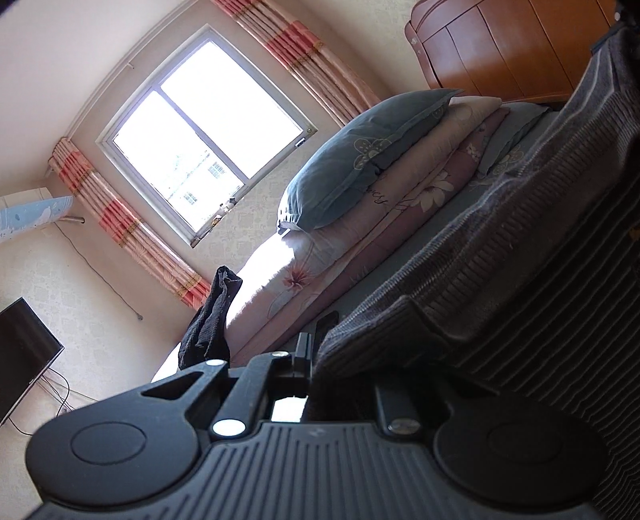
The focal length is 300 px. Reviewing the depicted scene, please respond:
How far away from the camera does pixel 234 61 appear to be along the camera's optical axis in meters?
1.914

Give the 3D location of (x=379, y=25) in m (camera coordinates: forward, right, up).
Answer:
(1.361, 0.390, 1.522)

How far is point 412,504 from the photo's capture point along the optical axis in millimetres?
37

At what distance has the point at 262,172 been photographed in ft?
7.367

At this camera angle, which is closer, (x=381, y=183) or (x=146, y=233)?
(x=381, y=183)

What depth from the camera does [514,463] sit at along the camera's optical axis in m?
0.041

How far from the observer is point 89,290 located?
180.6 cm

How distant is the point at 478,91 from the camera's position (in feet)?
3.203

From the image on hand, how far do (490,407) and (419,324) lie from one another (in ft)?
0.106

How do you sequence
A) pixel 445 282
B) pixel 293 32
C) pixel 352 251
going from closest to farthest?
pixel 445 282 → pixel 352 251 → pixel 293 32

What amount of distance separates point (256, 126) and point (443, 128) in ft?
5.923

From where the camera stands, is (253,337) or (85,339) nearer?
(253,337)

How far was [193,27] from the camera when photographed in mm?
1697

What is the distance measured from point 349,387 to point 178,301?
101.74 inches

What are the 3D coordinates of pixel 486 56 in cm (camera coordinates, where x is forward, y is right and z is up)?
(77.9, 65.3, 82.1)

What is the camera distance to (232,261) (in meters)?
2.412

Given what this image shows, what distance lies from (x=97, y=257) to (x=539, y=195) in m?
2.803

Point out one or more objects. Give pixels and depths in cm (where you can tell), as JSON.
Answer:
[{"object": "bed", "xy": [403, 255]}, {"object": "sweater", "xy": [499, 280], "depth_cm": 8.5}]
